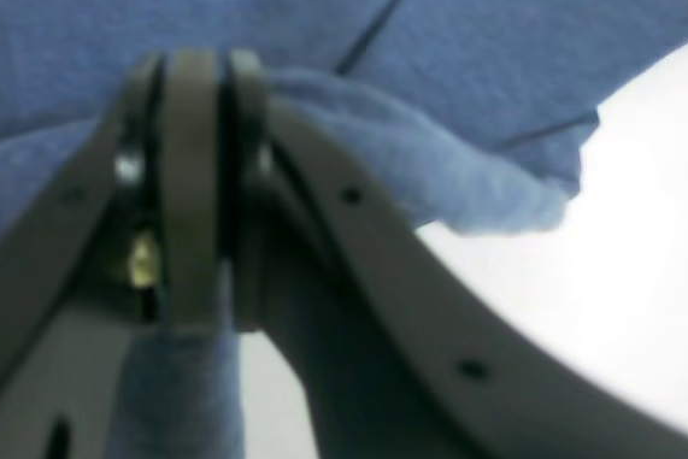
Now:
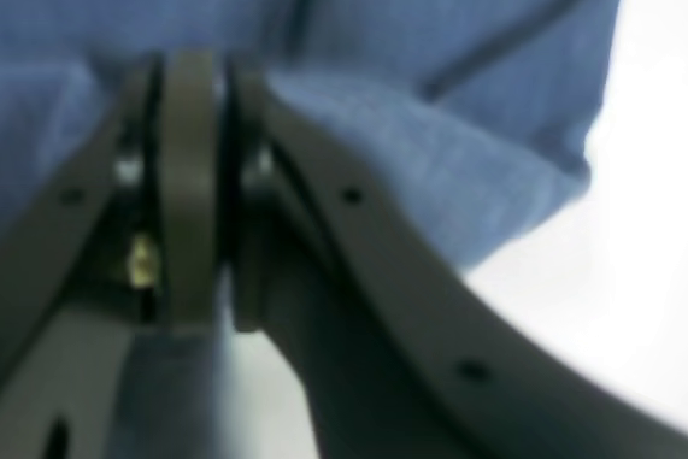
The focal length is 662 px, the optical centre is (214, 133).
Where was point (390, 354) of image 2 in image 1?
on the gripper
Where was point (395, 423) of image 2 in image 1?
on the gripper
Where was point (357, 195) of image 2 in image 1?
on the gripper
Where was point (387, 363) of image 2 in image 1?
on the gripper
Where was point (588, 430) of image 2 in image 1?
on the gripper
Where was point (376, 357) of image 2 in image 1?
on the gripper
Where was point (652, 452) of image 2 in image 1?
on the gripper
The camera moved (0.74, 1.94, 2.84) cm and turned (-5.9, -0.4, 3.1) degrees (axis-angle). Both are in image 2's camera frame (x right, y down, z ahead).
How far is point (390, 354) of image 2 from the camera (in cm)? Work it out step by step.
In image 1: it moves with the camera, so can't triangulate
Depth: about 6.3 cm
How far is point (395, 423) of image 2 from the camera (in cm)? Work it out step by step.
In image 1: it moves with the camera, so can't triangulate
Depth: about 6.4 cm
